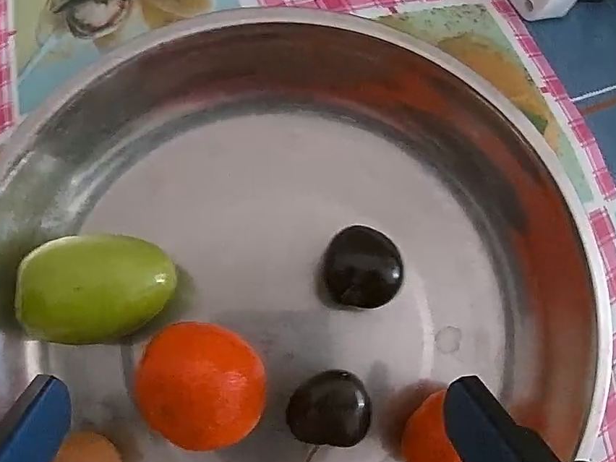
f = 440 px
Is the width of the oblong green fruit near (x=97, y=289) small enough for fingers that open to 20 mm?
A. Yes
B. No
B. No
Without touching the camera, which way should the oblong green fruit near (x=97, y=289) be moved sideways so that it's centred horizontally in the frame?
A. right
B. left
A. right
For the oblong green fruit near (x=97, y=289) to end up at the steel bowl near (x=257, y=20), does it shift right or left?
A. left
B. right
B. right
which way does the steel bowl near (x=257, y=20) move in the image to get to the oblong green fruit near (x=97, y=289), up or down?
A. down
B. up
A. down
